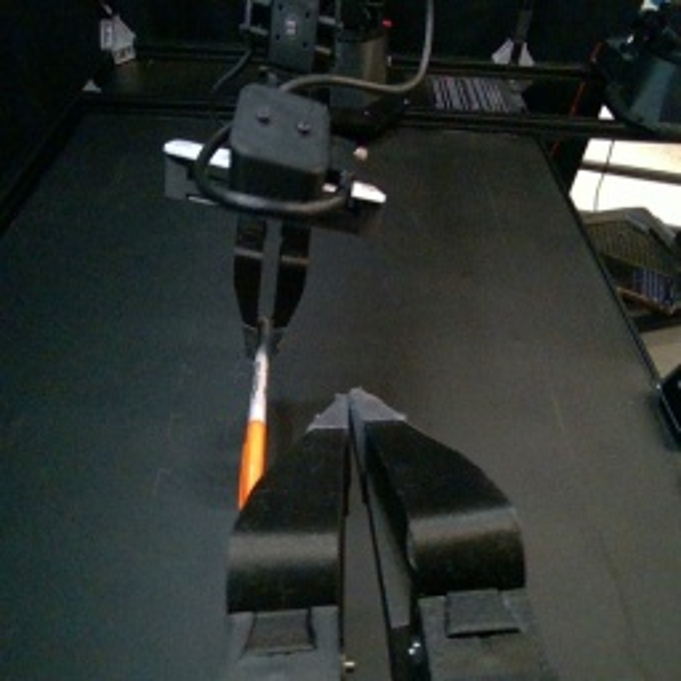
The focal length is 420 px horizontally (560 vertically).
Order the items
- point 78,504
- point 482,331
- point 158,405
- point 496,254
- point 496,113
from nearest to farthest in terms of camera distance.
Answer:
point 78,504 → point 158,405 → point 482,331 → point 496,254 → point 496,113

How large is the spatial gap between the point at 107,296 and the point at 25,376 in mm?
95

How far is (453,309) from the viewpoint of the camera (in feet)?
1.526

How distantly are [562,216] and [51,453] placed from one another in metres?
0.636

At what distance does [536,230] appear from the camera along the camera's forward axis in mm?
557

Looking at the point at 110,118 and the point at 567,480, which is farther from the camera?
the point at 110,118

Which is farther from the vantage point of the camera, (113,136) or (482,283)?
(113,136)

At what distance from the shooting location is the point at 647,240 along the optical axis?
878 mm

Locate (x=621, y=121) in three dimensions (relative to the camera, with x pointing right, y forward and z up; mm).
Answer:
(495, 726, 296)

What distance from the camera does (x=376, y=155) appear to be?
2.055 feet

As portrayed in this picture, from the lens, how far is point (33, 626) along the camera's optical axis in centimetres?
28.3

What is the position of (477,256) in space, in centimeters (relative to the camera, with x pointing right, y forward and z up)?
(17.1, 51.9, 8.3)

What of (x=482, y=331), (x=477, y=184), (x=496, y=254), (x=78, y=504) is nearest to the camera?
(x=78, y=504)

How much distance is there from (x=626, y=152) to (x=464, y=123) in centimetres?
104.5

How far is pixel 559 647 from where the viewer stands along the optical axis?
0.959 ft

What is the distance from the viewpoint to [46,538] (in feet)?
1.026

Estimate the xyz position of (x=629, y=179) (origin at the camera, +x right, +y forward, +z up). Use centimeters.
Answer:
(99.0, 141.1, 42.6)

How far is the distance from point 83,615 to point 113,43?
2.420ft

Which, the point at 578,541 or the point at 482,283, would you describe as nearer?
the point at 578,541

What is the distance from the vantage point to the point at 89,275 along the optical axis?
45.8 centimetres

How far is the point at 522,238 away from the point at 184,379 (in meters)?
0.436

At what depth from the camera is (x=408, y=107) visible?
2.286 feet

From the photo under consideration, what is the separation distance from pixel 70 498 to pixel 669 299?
37.73 inches
